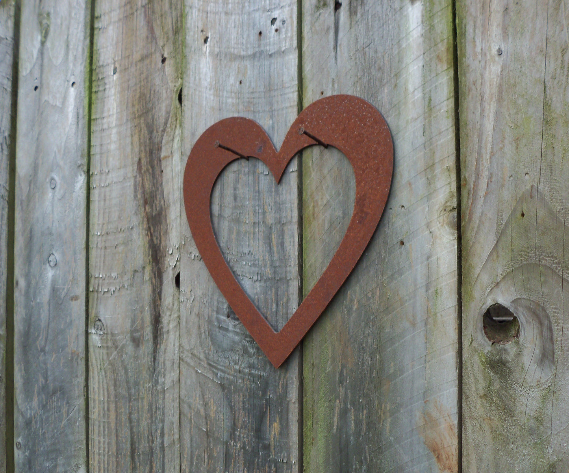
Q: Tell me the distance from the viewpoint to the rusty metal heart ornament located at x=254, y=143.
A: About 74.5 centimeters
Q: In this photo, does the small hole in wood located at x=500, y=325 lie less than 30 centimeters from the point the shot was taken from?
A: No
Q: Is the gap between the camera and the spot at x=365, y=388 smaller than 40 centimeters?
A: No
